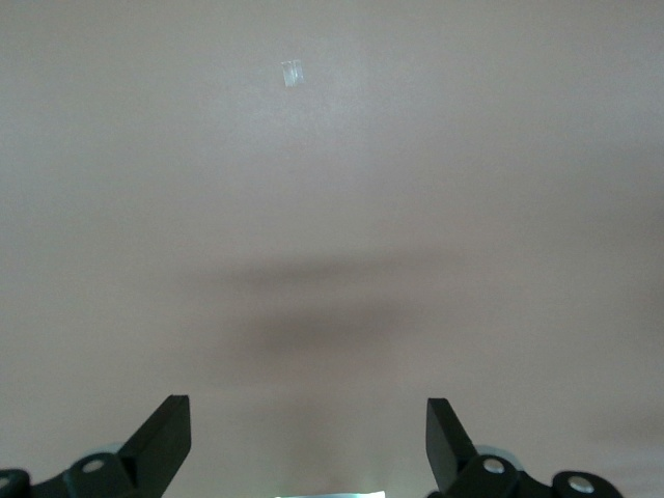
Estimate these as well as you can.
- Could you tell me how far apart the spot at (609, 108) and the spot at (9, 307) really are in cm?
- Measured in 3D, the distance from the spot at (609, 108) to the spot at (9, 307) is 88.0 cm.
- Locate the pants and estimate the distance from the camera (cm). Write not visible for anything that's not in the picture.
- not visible
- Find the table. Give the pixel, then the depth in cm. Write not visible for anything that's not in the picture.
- (308, 425), 63.3 cm
